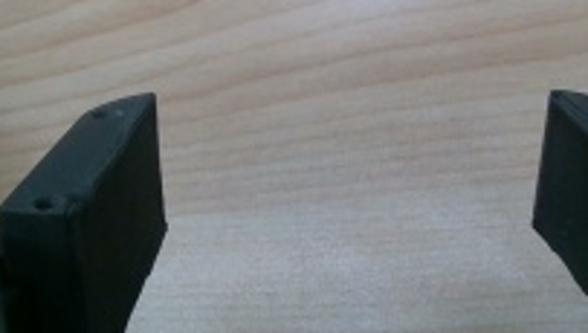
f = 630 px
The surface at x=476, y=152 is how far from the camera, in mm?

149 mm.

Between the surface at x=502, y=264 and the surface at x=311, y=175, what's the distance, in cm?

4.6 cm.

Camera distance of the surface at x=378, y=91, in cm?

15.9 cm.

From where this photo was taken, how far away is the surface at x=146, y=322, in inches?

5.4 in.

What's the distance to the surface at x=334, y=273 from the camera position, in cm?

13.8 cm.

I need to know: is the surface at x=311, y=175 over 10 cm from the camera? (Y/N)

Y.

